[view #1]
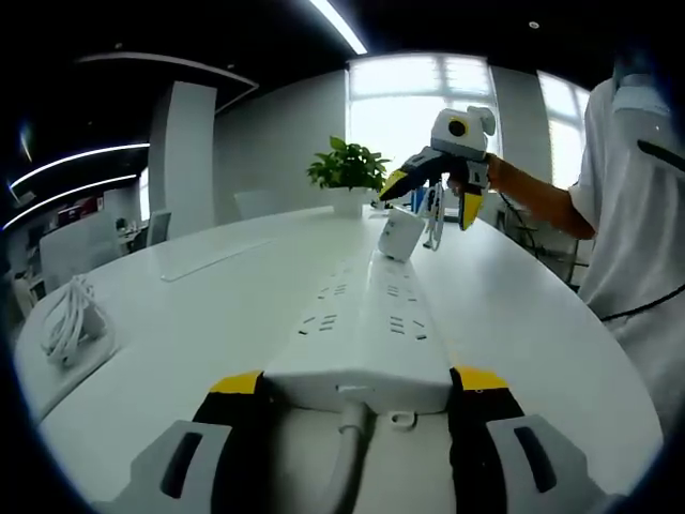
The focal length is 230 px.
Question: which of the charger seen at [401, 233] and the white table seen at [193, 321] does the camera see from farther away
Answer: It would be the charger.

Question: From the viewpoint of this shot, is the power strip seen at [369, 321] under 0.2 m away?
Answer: Yep

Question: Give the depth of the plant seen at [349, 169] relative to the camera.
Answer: Depth: 0.867 m.

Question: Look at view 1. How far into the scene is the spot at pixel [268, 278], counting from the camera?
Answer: About 0.274 m.

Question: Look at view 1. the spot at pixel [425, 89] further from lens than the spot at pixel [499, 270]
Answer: Yep

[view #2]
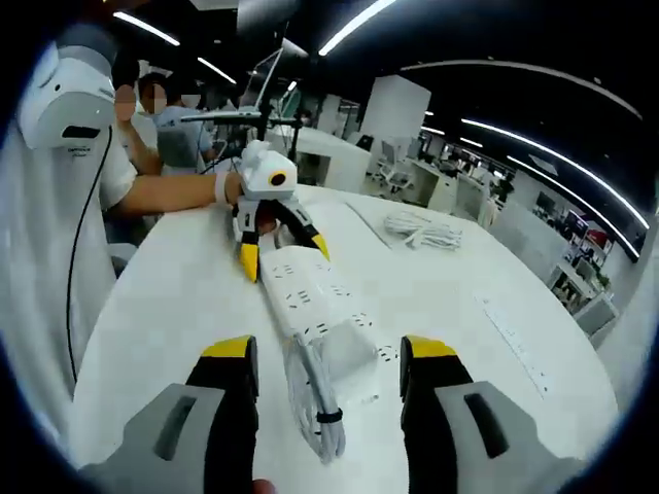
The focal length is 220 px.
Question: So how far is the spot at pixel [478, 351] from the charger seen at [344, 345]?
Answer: Approximately 0.215 m.

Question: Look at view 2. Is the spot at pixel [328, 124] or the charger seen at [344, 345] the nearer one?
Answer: The charger seen at [344, 345], it seems.

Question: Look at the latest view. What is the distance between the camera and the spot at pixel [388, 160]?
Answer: The depth is 3.462 m.

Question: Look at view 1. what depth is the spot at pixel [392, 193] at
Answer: I'd say 0.250 m.

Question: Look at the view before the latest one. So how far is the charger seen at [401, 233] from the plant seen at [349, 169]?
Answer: Close to 0.733 m.

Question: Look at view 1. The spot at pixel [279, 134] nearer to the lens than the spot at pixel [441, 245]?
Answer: Nope

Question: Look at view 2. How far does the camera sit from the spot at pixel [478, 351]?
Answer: I'd say 0.230 m.

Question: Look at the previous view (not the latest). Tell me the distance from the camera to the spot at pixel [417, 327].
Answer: About 0.121 m.

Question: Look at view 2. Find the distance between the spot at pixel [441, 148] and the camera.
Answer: It's roughly 4.534 m from the lens.

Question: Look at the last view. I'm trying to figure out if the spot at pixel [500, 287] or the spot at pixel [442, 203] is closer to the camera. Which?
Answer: The spot at pixel [500, 287] sits closer.

